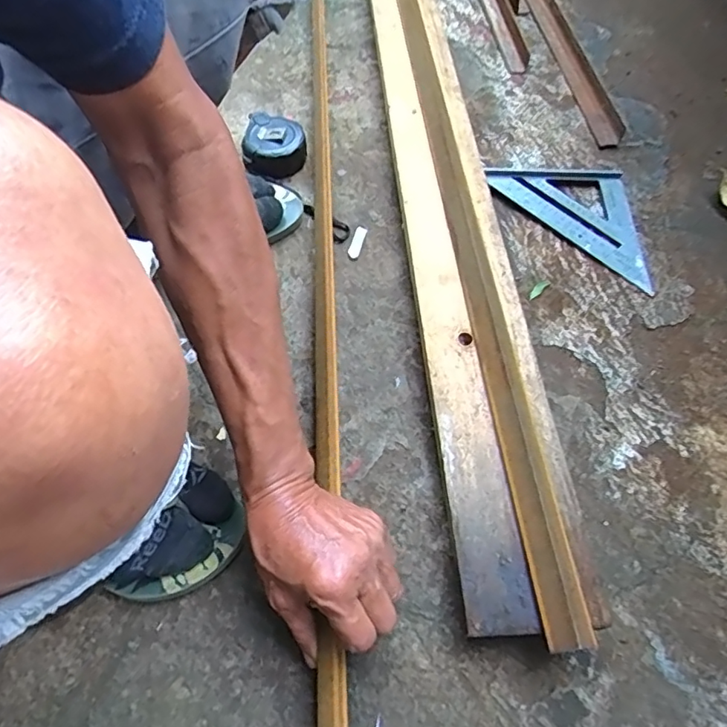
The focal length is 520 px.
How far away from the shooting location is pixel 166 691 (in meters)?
0.39

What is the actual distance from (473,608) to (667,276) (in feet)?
1.42

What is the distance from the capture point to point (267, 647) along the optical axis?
402 millimetres

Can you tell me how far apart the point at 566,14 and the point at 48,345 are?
1043 millimetres

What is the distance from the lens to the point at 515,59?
78.9 centimetres

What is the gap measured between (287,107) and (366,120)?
0.12 meters

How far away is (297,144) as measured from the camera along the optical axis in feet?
2.12

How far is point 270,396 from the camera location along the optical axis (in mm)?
350

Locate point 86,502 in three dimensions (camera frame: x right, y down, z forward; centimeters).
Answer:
(-5.8, 2.9, 11.0)

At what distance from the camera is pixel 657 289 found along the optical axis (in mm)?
579

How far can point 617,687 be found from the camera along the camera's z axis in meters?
0.39

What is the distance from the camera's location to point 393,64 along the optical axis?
0.76 meters

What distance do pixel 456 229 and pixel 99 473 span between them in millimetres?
507

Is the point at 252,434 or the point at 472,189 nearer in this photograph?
the point at 252,434

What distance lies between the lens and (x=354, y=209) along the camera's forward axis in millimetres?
642

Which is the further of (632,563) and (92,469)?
(632,563)

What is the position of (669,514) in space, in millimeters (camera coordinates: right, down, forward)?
(266, 131, 454)

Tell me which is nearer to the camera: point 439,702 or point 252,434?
point 252,434

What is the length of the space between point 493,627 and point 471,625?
1.5 cm

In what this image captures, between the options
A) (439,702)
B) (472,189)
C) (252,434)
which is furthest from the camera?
(472,189)

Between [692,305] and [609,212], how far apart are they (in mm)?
145

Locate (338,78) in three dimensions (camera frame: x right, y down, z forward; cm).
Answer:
(-3.7, -42.5, 77.9)

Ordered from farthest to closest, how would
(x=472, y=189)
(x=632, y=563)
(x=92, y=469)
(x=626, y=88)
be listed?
(x=626, y=88) → (x=472, y=189) → (x=632, y=563) → (x=92, y=469)
